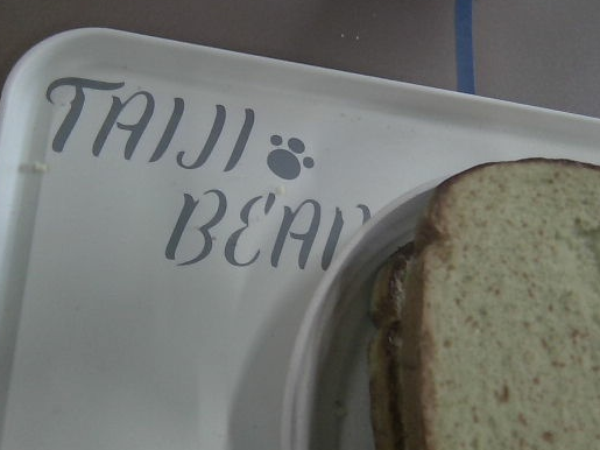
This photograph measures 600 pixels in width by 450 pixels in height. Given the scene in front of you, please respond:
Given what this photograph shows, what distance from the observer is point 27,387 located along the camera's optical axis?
0.577ft

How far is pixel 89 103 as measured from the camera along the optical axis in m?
0.20

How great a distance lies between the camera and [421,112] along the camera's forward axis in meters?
0.25

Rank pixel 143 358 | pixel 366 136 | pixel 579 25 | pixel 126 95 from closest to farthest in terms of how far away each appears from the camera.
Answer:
1. pixel 143 358
2. pixel 126 95
3. pixel 366 136
4. pixel 579 25

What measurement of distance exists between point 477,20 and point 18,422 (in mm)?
272

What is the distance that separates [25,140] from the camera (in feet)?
0.63

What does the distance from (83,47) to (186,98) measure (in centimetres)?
4.3

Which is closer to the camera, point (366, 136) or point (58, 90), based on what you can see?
point (58, 90)

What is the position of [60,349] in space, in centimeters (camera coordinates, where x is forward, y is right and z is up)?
(18.2, -8.1, -4.2)

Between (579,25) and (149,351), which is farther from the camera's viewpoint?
(579,25)

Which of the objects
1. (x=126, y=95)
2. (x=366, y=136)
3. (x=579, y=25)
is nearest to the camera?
(x=126, y=95)

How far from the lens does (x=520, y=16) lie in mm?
292

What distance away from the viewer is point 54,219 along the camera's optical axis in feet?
0.62

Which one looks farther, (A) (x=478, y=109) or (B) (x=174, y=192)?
(A) (x=478, y=109)

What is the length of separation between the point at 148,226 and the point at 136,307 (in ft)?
0.10

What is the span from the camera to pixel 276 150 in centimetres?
22.4

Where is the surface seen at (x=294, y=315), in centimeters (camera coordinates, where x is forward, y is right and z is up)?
(21.0, -0.2, -3.5)

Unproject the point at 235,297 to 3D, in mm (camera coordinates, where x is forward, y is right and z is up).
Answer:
(205, -24, -27)

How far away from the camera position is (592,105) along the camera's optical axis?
0.29m

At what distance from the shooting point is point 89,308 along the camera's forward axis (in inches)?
7.38

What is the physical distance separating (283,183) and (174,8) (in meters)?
0.09

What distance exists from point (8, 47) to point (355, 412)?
19.0cm

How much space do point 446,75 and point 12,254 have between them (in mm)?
207
